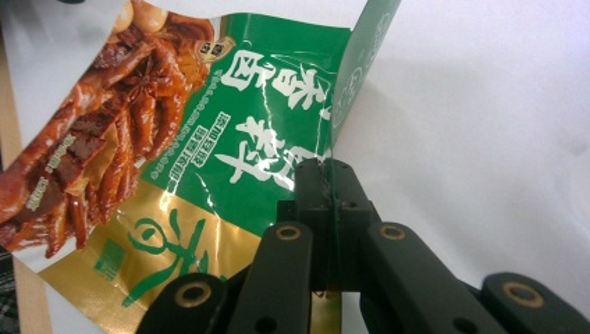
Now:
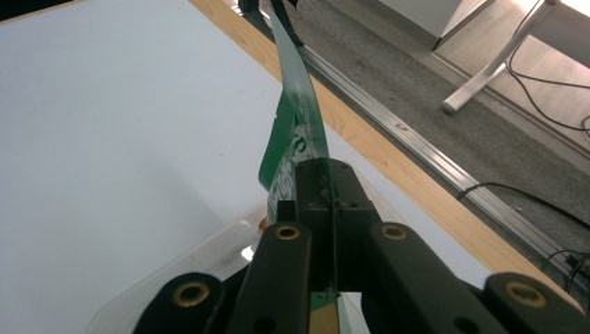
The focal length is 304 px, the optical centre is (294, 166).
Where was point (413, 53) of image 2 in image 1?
out of view
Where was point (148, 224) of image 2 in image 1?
[513, 19]
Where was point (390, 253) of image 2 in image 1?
on the gripper
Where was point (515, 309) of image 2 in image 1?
on the gripper
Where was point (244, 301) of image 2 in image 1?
on the gripper
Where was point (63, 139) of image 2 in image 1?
out of view
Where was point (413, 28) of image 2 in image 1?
out of view
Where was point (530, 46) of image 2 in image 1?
out of view
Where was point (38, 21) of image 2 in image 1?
out of view
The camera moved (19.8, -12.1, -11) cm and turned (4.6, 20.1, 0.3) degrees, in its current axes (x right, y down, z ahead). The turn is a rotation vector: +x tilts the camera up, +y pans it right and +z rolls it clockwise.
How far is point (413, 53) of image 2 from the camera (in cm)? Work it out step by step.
In image 1: out of view, so can't triangulate
Depth ≈ 150.9 cm
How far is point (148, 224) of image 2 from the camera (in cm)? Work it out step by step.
In image 1: (513, 19)
Lens distortion: small
Corrected for the turn = (513, 19) rotated by (-4.6, -20.1, -0.3) degrees = (375, 67)
Parallax in x = 375 − 148 = 227 px
Pixels from centre = 375 − 294 = 81 px
Depth = (focal length × move right − pixels from centre × move ahead) / parallax = (304 × 19.8 − 81 × (-11)) / 227 = (6019.2 − (-891)) / 227 = 6910.2 / 227 = 30.4 cm
